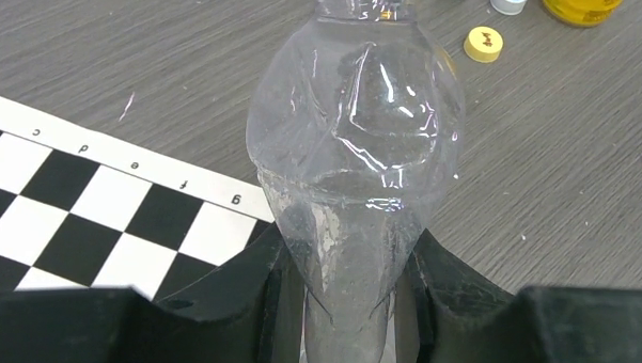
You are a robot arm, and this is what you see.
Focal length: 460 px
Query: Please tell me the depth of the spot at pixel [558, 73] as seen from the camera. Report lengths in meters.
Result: approximately 0.37 m
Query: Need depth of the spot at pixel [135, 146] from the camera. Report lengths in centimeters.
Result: approximately 32 cm
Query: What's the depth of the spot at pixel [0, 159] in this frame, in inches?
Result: approximately 12 in
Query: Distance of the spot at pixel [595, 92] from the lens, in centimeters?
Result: approximately 36 cm
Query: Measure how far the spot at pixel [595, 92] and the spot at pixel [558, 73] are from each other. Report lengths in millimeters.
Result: approximately 34 mm
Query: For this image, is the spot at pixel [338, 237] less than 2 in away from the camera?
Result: no
